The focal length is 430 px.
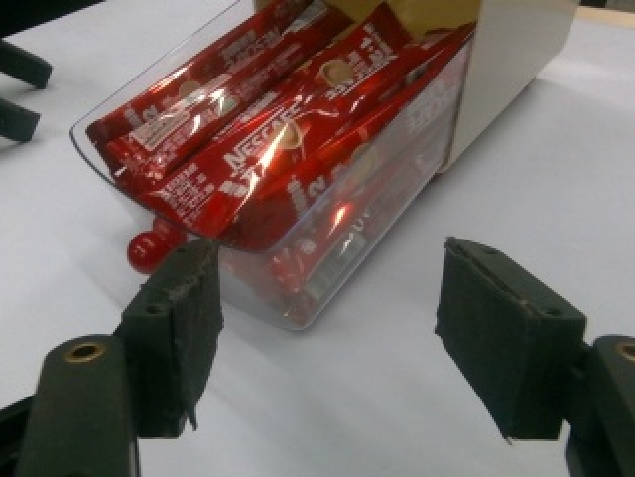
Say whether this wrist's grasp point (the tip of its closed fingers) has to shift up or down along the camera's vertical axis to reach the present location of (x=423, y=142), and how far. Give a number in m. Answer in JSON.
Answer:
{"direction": "up", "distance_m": 0.047}

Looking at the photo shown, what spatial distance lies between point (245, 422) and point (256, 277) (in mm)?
52

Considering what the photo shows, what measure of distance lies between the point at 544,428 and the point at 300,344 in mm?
107

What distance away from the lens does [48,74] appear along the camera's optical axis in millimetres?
340

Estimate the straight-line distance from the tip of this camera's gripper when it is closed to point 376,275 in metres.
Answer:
0.086

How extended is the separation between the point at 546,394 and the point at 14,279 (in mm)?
225

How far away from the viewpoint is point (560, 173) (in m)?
0.236

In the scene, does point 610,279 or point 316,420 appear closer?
point 316,420

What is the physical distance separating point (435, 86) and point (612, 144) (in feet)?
0.479

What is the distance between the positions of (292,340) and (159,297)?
0.107 m

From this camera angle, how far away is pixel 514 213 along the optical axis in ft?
0.714

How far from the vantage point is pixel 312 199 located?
14.8 cm

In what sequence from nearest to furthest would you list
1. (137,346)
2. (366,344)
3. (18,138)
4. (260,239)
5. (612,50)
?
(137,346) < (260,239) < (366,344) < (18,138) < (612,50)

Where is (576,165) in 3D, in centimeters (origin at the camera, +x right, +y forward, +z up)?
(13.9, 24.1, 3.9)

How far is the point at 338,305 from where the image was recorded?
18.4cm

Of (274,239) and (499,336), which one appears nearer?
(499,336)

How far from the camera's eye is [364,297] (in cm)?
18.7

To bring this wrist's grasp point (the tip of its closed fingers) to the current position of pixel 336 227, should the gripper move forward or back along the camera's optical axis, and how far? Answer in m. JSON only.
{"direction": "forward", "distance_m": 0.050}

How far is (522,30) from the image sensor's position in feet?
0.678

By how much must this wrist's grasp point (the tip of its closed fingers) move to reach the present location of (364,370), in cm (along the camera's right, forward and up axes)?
(1.6, 5.1, -4.3)

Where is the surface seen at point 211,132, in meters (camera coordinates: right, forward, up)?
(-0.048, 0.193, 0.048)

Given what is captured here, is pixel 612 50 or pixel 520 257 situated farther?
pixel 612 50

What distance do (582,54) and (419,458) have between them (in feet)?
1.060

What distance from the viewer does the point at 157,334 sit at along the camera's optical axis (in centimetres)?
6.7

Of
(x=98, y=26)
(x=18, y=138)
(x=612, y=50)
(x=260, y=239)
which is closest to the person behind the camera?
(x=260, y=239)

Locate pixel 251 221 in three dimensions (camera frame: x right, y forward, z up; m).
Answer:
(-0.022, 0.138, 0.005)

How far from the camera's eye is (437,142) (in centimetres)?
19.3
